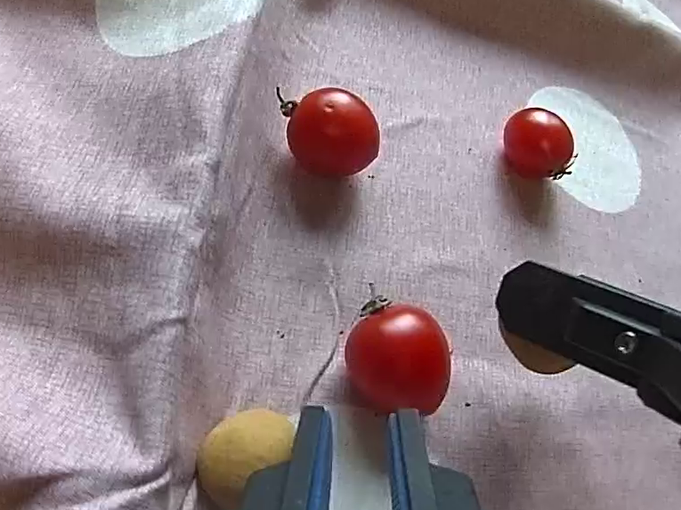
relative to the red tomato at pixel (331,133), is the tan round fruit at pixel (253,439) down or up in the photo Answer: down
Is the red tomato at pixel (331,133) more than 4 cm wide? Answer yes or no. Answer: No.
